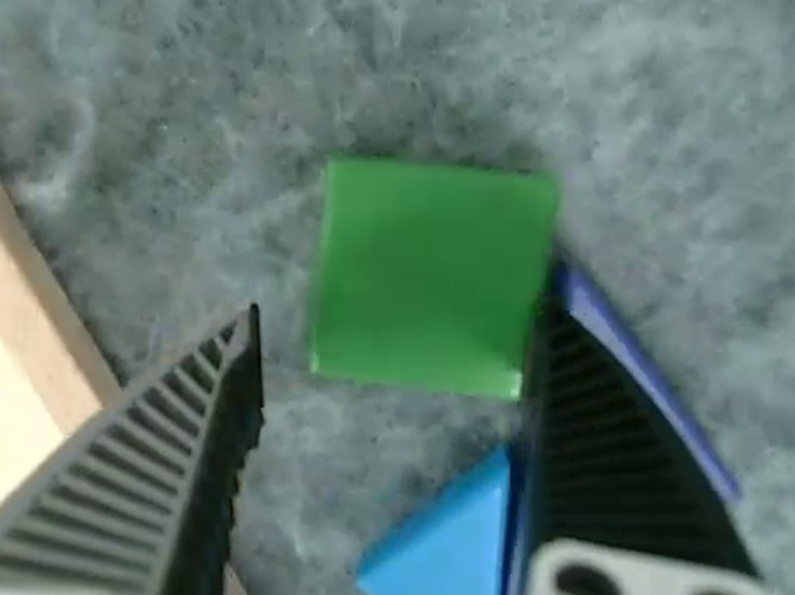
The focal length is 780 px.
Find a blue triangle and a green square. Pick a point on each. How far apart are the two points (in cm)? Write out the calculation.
Blue triangle: pixel (452, 573), depth ≈ 13.2 cm
Green square: pixel (431, 273), depth ≈ 11.9 cm
Offset in the image plane ≈ 5.1 cm
Depth offset = 13.2 - 11.9 = 1.3 cm
Distance = sqrt(offset in the image plane^2 + depth offset^2) = sqrt(5.1^2 + 1.3^2) = 5.3 cm
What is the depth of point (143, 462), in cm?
9.0
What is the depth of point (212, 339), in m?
0.11
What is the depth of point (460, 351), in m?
0.12
